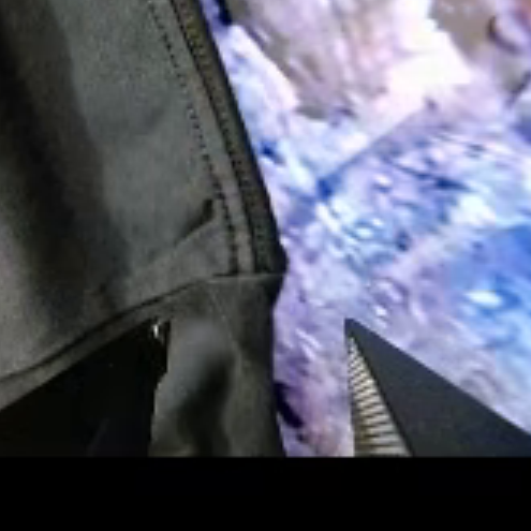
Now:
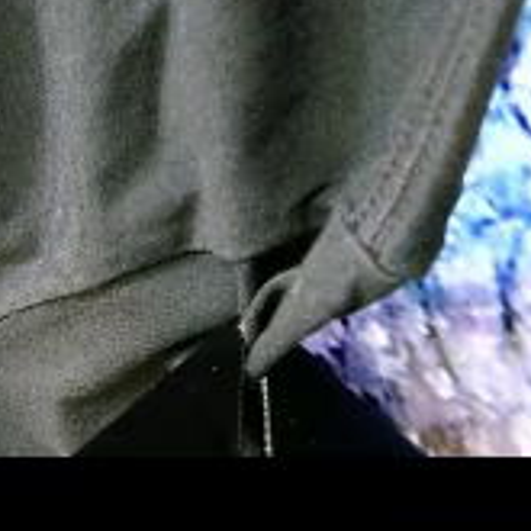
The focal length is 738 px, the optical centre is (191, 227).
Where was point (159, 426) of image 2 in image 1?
on the gripper
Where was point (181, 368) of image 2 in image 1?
on the gripper
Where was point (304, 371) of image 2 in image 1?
on the gripper
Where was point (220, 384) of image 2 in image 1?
on the gripper
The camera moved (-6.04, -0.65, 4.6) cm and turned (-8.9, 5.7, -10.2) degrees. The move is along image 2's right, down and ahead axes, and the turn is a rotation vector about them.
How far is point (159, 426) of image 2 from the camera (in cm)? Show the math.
In image 1: it moves with the camera, so can't triangulate
Depth by eye ≈ 11.1 cm
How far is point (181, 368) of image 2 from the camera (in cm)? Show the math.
In image 1: it moves with the camera, so can't triangulate
Depth by eye ≈ 13.4 cm
